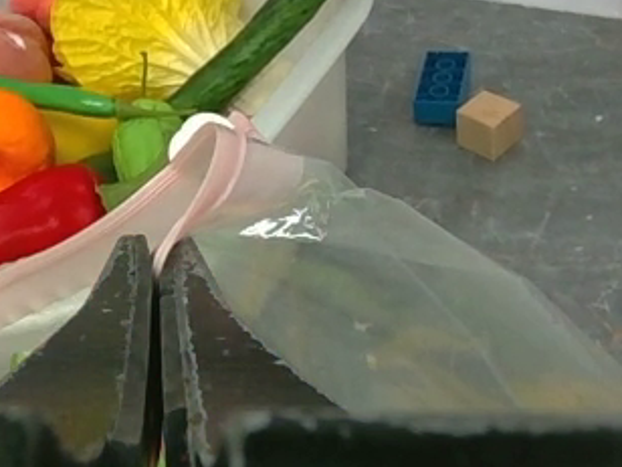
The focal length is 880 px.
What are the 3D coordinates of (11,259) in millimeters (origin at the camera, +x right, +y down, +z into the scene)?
(-155, 14, 438)

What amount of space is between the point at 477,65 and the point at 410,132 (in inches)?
3.54

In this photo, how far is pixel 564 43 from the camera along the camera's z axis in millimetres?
686

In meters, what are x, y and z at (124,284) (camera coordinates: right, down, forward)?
(-0.025, 0.007, 0.116)

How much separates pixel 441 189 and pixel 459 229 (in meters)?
0.039

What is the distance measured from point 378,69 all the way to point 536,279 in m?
0.240

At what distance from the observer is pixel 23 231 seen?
43.4 centimetres

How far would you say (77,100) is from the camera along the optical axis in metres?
0.480

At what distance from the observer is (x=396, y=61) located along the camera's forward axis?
69.8 centimetres

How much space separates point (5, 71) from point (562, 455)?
1.760ft

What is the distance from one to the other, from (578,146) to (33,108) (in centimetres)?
35.1

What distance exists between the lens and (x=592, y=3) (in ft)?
2.367

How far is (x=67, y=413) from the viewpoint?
0.250 feet

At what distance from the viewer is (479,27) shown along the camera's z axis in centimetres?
71.6

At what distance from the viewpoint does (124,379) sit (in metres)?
0.086

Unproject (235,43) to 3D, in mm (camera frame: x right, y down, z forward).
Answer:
(-45, -112, 509)

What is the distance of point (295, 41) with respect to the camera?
529 millimetres
